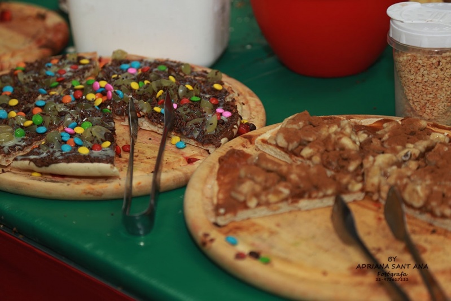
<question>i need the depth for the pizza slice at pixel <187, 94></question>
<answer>1.046 m</answer>
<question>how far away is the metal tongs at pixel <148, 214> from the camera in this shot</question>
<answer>0.835 m</answer>
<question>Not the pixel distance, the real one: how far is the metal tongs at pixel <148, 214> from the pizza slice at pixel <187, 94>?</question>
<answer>0.256 m</answer>
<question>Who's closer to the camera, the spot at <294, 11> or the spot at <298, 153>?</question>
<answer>the spot at <298, 153></answer>
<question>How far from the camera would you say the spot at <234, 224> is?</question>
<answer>0.834 m</answer>
